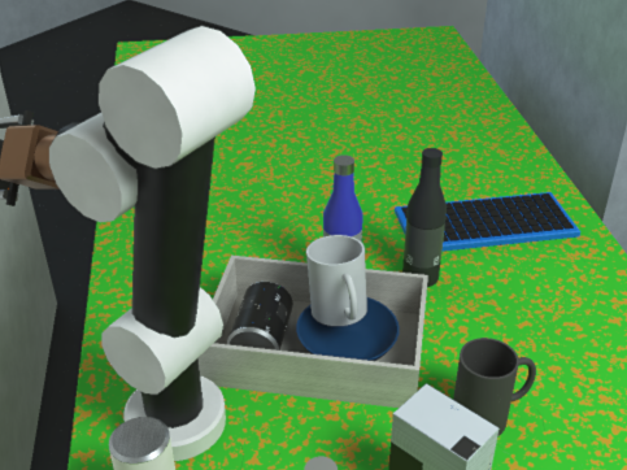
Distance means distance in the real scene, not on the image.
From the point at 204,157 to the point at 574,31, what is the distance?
136.0 cm

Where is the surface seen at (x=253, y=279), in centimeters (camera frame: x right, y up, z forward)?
(-9.2, -6.9, 126.1)

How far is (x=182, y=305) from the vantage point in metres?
0.904

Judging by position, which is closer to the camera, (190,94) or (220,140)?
(190,94)

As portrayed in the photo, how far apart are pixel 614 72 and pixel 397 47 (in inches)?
23.27

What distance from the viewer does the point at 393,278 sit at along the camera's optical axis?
3.979ft

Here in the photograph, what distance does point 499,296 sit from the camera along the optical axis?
1283 millimetres

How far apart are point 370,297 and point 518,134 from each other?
0.666 meters

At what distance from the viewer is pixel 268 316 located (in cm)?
113.6

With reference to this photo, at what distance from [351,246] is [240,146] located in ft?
1.916

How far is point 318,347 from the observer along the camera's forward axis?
1177 mm

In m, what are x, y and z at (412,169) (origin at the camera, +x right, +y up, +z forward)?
(0.194, 0.129, 1.601)

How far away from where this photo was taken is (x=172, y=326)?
91.9cm

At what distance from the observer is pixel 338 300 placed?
3.700 feet

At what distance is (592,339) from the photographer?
1201mm

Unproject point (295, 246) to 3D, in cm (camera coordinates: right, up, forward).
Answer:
(-3.1, -1.9, 139.4)

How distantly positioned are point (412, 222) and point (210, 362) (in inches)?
14.72

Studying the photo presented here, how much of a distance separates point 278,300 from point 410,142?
0.646 meters

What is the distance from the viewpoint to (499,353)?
1.045 metres
